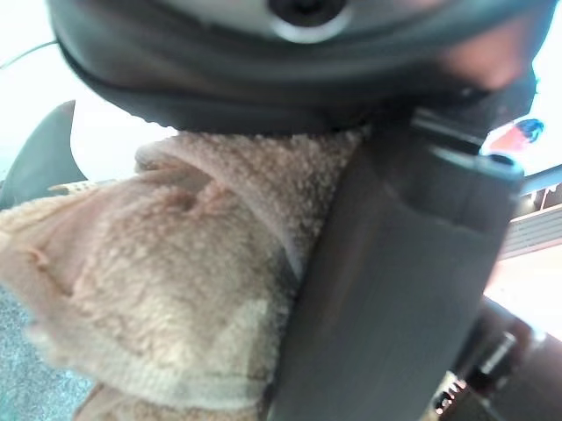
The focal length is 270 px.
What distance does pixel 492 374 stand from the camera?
0.132 meters

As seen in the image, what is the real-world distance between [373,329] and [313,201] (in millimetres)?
35

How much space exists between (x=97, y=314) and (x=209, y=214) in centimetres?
3.6

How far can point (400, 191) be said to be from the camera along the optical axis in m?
0.057

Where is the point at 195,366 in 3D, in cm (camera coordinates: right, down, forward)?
(-2.6, 3.8, 6.9)

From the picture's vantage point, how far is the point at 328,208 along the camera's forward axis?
0.073 metres

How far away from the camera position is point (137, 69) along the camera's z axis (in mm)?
62

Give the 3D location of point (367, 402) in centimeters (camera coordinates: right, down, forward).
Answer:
(1.7, 4.3, 6.4)

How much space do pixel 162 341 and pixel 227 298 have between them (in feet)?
0.061

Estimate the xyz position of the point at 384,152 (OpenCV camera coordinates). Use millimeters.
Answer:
(21, -16, 62)

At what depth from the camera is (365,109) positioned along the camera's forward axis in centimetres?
6.4

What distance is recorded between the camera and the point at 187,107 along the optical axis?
68mm

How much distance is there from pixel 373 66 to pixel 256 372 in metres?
0.081

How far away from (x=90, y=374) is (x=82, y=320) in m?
0.012

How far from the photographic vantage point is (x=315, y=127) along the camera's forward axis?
0.070 meters

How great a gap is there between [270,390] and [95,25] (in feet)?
0.312

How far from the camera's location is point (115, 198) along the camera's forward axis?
0.070 metres

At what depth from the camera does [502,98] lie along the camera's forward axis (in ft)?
0.197
